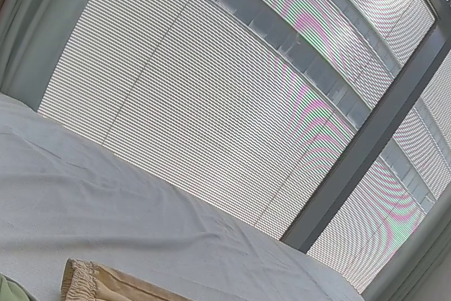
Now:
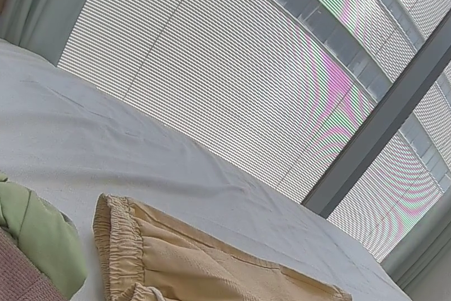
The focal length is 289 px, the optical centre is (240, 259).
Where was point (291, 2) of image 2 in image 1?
[269, 36]
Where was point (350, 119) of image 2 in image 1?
[331, 147]
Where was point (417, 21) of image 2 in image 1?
[393, 48]
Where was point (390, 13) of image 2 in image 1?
[367, 42]
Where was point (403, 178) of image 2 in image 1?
[386, 201]
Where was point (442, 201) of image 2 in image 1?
[425, 223]
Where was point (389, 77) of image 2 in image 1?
[368, 105]
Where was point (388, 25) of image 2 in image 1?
[366, 53]
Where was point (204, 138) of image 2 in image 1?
[185, 173]
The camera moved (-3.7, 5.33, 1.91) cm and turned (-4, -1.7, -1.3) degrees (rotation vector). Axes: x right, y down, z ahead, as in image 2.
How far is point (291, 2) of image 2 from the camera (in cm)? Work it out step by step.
In image 1: (269, 36)
Lens distortion: too large to triangulate
Depth ≈ 92.5 cm
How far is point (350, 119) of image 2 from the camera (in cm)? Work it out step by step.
In image 1: (331, 147)
Lens distortion: too large to triangulate
Depth ≈ 133.3 cm
